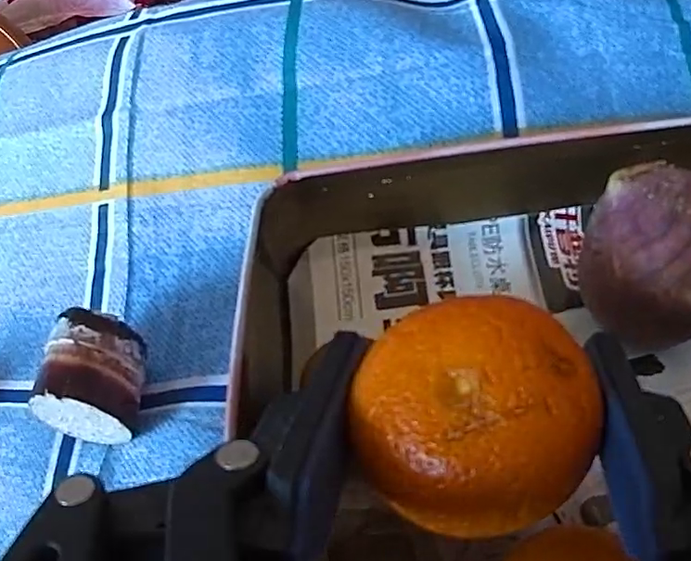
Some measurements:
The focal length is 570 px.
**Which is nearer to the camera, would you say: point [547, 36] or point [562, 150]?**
point [562, 150]

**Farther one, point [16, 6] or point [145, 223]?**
point [16, 6]

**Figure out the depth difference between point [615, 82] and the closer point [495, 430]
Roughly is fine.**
0.10 m

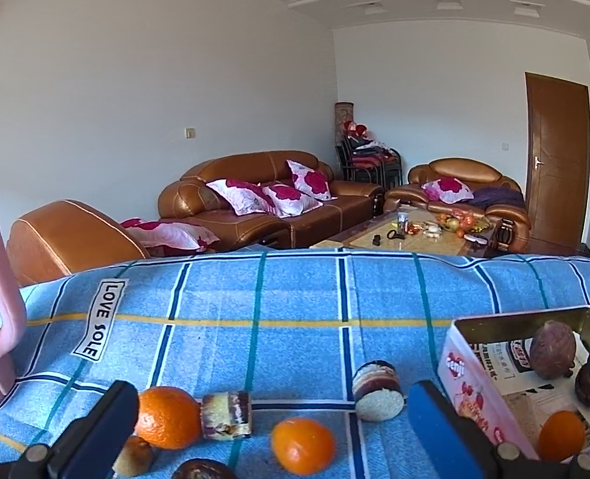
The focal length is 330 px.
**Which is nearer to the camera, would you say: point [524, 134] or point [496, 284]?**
point [496, 284]

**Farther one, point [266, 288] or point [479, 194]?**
point [479, 194]

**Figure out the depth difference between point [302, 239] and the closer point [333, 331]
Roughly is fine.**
2.01 m

